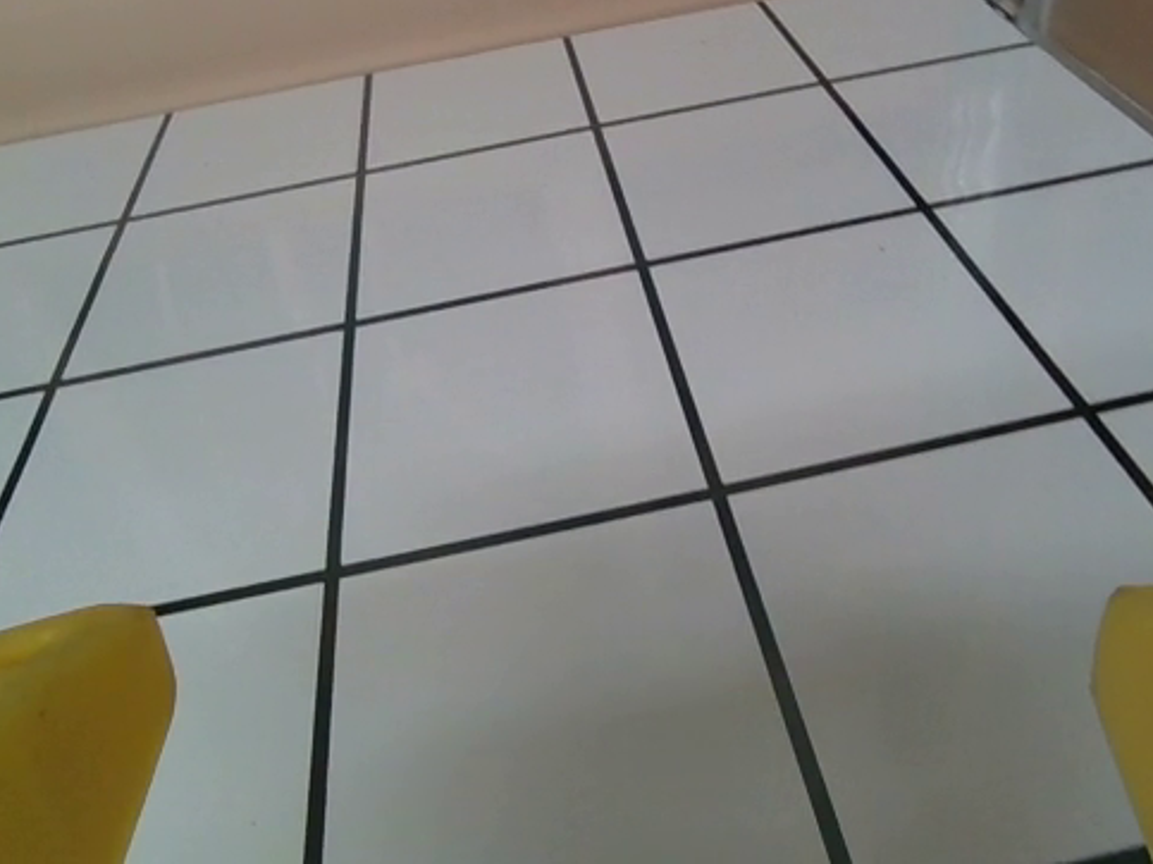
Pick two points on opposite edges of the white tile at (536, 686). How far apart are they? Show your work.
Actual span ~ 9.7 cm
Endpoints: (337, 686), (767, 686)
Span in the image = 767 - 337 = 430 px
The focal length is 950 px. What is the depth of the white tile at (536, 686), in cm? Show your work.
Depth = focal length * actual span / span in the image = 950 * 9.7 / 430 = 21.4 cm
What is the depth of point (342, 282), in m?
0.335
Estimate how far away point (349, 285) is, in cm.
33.3
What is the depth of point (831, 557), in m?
0.224
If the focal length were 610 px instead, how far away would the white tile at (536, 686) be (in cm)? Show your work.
Depth = focal length * actual span / span in the image = 610 * 9.7 / 430 = 13.8 cm
